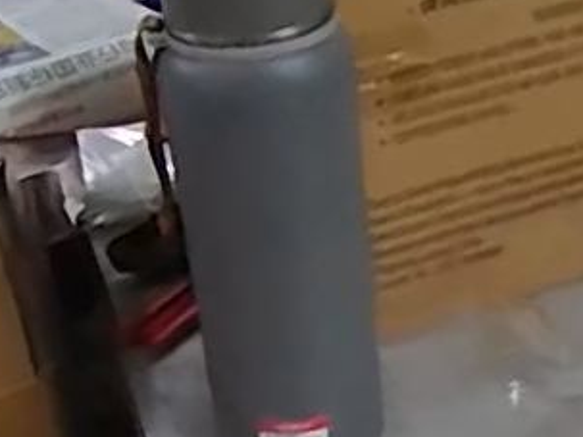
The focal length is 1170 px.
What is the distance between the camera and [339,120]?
1.594 feet

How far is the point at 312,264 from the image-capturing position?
1.763 feet

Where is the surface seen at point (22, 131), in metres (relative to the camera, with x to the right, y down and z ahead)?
(-0.134, -0.043, 0.582)

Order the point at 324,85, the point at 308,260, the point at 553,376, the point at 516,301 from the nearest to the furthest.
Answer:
the point at 324,85
the point at 308,260
the point at 553,376
the point at 516,301

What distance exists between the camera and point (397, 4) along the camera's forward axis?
55.8cm

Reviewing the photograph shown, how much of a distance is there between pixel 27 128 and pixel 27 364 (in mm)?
141

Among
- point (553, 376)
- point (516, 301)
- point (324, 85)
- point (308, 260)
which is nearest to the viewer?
point (324, 85)

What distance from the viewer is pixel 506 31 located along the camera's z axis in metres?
0.590

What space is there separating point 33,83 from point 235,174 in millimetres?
126

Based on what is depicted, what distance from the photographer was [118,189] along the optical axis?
2.548 ft

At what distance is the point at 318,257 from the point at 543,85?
0.558 ft

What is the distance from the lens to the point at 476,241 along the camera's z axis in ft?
2.120

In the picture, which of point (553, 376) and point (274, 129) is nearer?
point (274, 129)

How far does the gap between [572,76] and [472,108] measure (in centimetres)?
6.1

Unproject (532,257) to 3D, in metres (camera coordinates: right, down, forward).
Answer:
(0.137, 0.022, 0.665)

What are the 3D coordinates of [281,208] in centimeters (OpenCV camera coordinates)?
(-0.4, -0.4, 52.3)

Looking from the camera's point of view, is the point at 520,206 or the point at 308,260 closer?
the point at 308,260

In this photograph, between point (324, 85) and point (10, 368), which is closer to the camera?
point (324, 85)

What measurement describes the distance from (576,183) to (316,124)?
0.748ft

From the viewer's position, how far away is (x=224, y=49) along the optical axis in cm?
45.1

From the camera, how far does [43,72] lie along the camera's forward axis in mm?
581

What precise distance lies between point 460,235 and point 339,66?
0.661 feet

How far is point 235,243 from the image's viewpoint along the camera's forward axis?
0.547 meters
